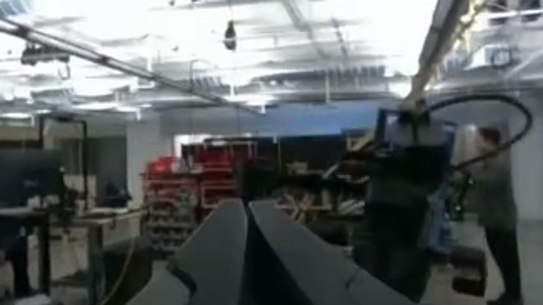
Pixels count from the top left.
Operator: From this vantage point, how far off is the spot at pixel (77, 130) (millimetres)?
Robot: The depth is 5186 millimetres.
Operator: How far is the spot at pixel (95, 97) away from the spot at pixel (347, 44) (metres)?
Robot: It's about 2.613 metres.
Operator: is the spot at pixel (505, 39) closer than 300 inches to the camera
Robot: yep
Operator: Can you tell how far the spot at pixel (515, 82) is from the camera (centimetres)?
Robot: It's roughly 522.8 centimetres from the lens.
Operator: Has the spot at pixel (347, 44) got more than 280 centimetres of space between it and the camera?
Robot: yep
